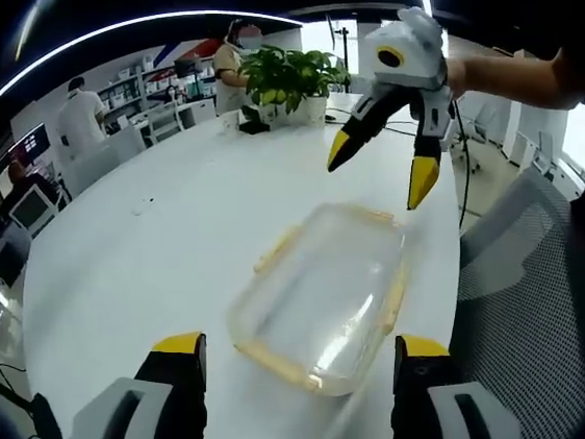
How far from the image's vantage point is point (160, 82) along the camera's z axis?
4.00 m

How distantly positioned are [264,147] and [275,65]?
0.31 metres

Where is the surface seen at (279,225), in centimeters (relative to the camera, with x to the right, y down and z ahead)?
(-1.9, 0.9, 32.2)

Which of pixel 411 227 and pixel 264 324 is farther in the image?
pixel 411 227

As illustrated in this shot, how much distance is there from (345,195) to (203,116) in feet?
10.62

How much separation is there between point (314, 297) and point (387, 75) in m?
0.25

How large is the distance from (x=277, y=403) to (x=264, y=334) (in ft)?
0.23

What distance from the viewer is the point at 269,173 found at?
458mm

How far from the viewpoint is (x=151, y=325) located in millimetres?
198

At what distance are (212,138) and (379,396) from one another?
855 mm

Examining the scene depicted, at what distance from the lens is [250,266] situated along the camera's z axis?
264 millimetres

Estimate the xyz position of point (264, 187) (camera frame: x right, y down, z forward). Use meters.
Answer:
(-0.052, -0.061, 0.414)

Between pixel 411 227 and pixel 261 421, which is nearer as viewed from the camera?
pixel 261 421

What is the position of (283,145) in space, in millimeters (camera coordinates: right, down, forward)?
(-26, -208, 596)

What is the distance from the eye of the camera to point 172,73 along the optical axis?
409.8 centimetres

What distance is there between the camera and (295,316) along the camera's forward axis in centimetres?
20.8

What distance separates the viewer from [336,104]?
112.3 centimetres

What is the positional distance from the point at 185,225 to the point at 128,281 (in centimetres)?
13.5

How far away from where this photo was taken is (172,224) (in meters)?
0.35

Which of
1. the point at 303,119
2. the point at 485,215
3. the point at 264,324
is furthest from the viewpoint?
the point at 303,119

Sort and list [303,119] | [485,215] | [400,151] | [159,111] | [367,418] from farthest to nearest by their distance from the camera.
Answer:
[159,111], [303,119], [400,151], [485,215], [367,418]

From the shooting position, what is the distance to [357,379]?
0.489 feet

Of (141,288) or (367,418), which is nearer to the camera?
(367,418)
